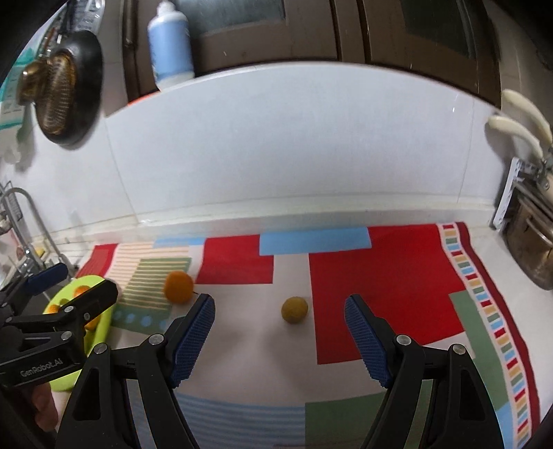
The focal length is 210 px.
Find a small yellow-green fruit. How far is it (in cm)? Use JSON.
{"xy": [294, 310], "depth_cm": 20.1}
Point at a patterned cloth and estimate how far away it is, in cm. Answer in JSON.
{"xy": [380, 276], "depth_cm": 23.8}
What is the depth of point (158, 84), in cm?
20.8
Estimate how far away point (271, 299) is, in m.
0.237
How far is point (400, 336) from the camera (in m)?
0.071
